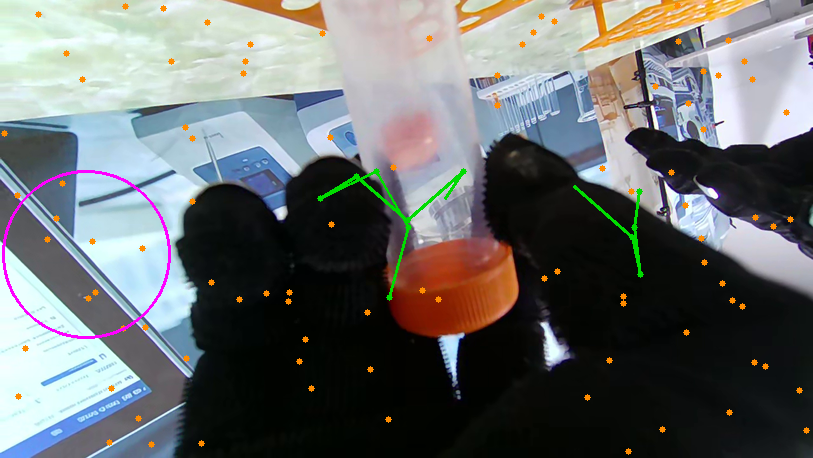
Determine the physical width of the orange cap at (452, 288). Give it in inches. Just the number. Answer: 1.0
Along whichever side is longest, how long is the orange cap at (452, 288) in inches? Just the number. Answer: 1.4
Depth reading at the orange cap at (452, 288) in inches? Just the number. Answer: 3.6
